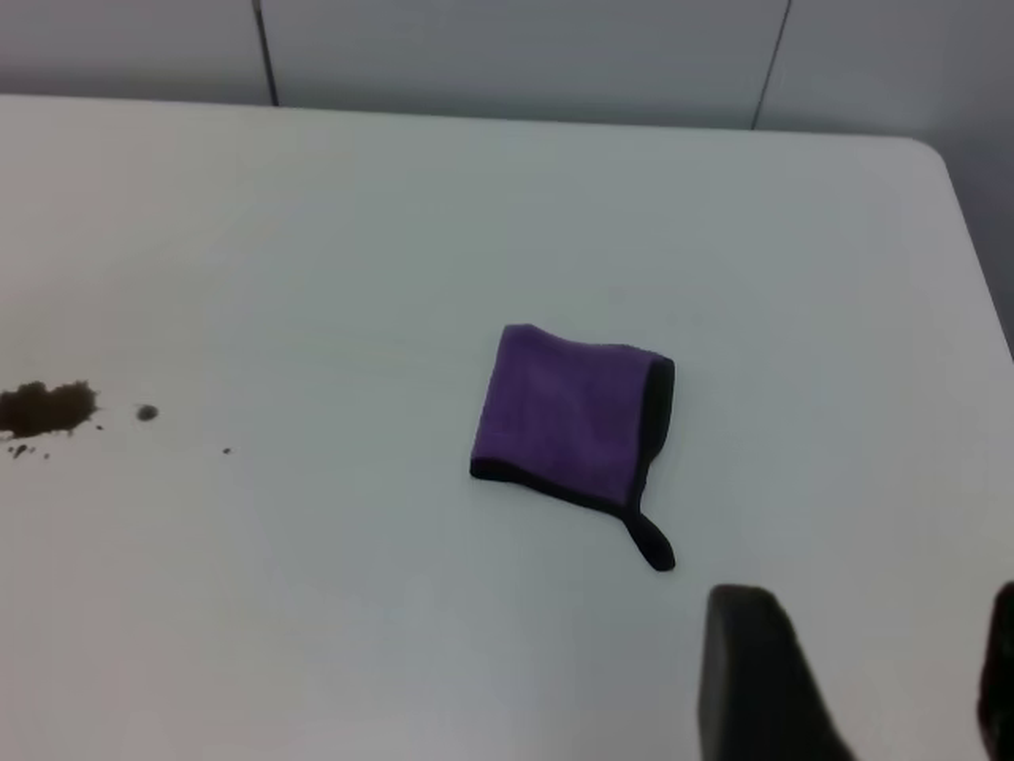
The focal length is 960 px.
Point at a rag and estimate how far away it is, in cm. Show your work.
Position in the image: (572, 414)
Edge pixels: (480, 417), (654, 461)
Apparent size = √((654 - 480)² + (461 - 417)²) = 179 px
Actual size ≈ 11.0 cm
Distance from the camera = focal length · actual size / apparent size = 960 · 11.0 / 179 = 59.0 cm
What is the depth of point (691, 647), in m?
0.54
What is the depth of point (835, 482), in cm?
59.9
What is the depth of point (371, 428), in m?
0.61
